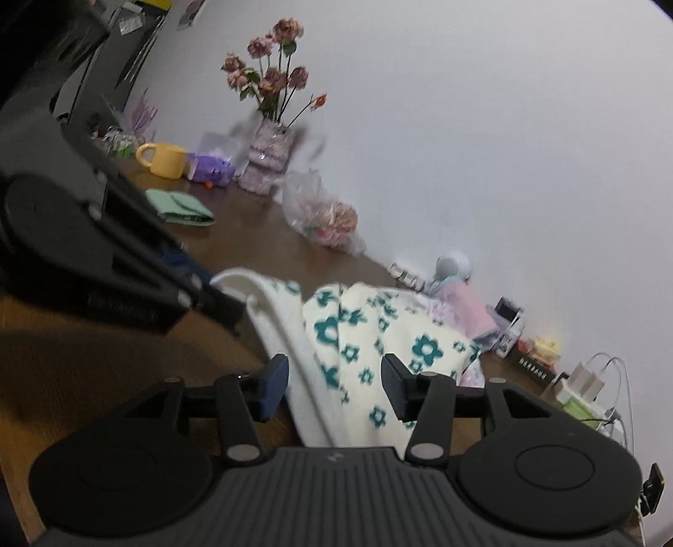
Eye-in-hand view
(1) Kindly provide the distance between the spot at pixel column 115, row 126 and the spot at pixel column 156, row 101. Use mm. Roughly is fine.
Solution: 456mm.
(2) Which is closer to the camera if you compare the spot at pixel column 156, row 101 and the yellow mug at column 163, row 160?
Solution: The yellow mug at column 163, row 160.
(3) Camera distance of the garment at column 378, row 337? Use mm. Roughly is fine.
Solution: 254mm.
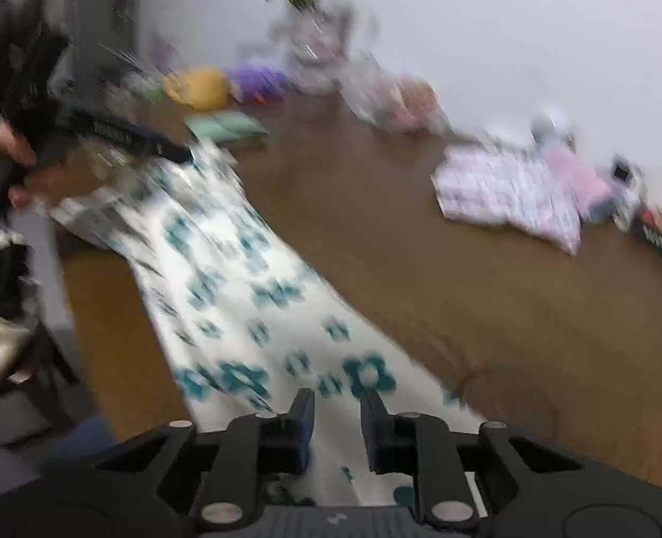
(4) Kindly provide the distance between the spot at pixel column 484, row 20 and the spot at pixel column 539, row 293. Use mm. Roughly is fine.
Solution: 668mm.
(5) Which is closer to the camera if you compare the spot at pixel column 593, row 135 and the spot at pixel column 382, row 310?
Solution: The spot at pixel column 382, row 310.
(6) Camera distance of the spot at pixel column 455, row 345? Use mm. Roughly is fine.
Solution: 252mm.
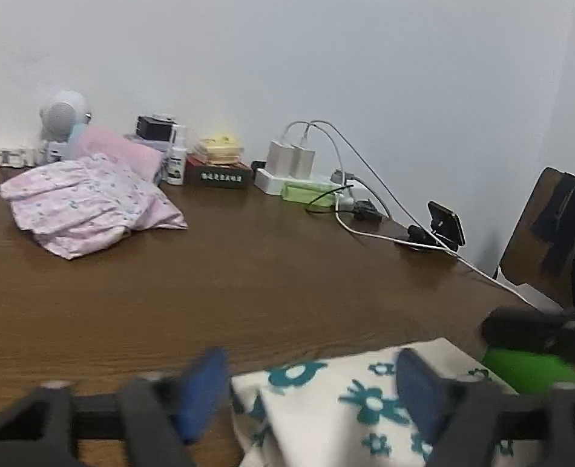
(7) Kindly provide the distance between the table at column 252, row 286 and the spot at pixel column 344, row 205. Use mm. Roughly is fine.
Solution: 377mm.
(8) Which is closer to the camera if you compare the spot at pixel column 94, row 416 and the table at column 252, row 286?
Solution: The spot at pixel column 94, row 416.
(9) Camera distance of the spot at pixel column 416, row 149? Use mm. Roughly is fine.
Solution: 1008mm.
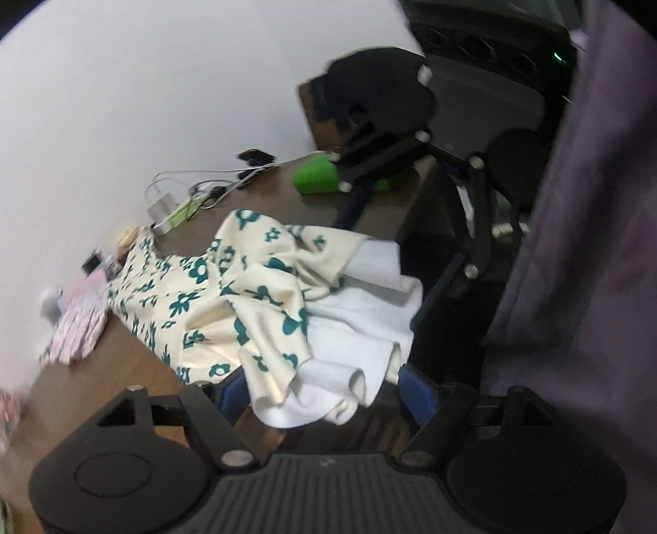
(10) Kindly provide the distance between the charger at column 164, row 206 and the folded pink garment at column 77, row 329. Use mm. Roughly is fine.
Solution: 432mm.
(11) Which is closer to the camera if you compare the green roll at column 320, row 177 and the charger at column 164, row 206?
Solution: The green roll.
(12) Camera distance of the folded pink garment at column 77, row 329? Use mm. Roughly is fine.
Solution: 381mm.
